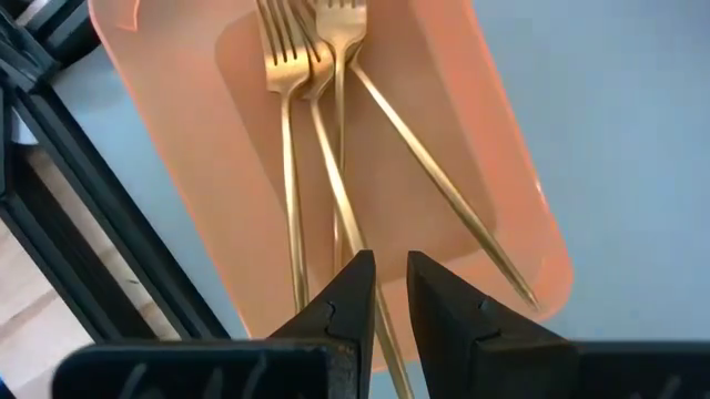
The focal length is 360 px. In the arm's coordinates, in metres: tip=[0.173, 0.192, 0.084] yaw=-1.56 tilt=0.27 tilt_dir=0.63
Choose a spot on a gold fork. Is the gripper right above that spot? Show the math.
Gold fork: at (282, 37)
Spot straight below the gripper: (402, 217)
Gap right in the image ≈ -0.055 m
Gap up in the image ≈ 0.088 m
Image right, in the arm's axes = (cos(yaw), sin(yaw)) = (cos(-1.56), sin(-1.56)) = (0.011, -1.000)
Image up, in the arm's axes = (-sin(yaw), cos(yaw)) = (1.000, 0.011)
Move = gap right × image right + gap up × image up = -0.055 × (0.011, -1.000) + 0.088 × (1.000, 0.011) = (0.087, 0.056) m
New position = tip + move = (0.173, 0.192) + (0.087, 0.056) = (0.260, 0.248) m
Distance to move = √(0.087² + 0.056²) = 0.103 m
Lined up (within 0.02 m)? 0.103 ≥ 0.02, so no
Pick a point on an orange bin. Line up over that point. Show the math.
Orange bin: at (183, 44)
Spot straight below the gripper: (402, 217)
Gap right in the image ≈ -0.119 m
Gap up in the image ≈ 0.093 m
Image right, in the arm's axes = (cos(yaw), sin(yaw)) = (cos(-1.56), sin(-1.56)) = (0.011, -1.000)
Image up, in the arm's axes = (-sin(yaw), cos(yaw)) = (1.000, 0.011)
Move = gap right × image right + gap up × image up = -0.119 × (0.011, -1.000) + 0.093 × (1.000, 0.011) = (0.092, 0.120) m
New position = tip + move = (0.173, 0.192) + (0.092, 0.120) = (0.265, 0.312) m
Distance to move = √(0.092² + 0.120²) = 0.151 m
Lined up before moving (within 0.02 m)? 0.151 ≥ 0.02, so no
